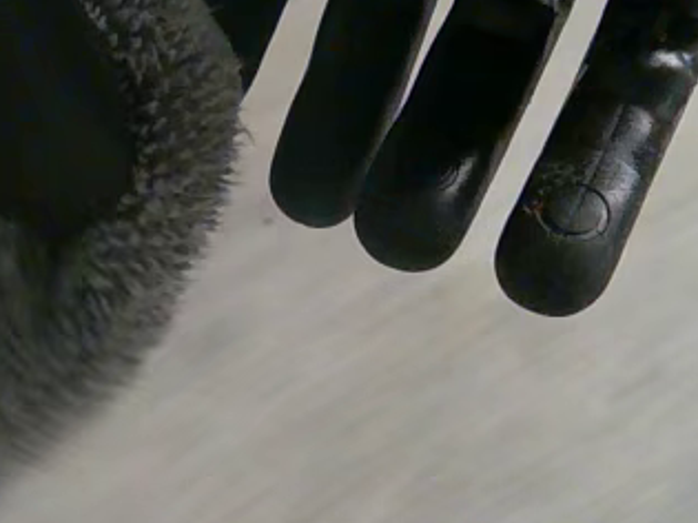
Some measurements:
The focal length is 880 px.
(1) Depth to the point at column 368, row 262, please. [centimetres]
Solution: Around 54.1 cm
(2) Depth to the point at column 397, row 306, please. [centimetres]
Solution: Around 53.8 cm
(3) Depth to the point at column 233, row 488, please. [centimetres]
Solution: Around 50.4 cm
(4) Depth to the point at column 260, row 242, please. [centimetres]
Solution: Around 53.5 cm
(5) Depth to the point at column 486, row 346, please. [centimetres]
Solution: Around 54.1 cm
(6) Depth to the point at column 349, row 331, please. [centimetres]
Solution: Around 53.1 cm
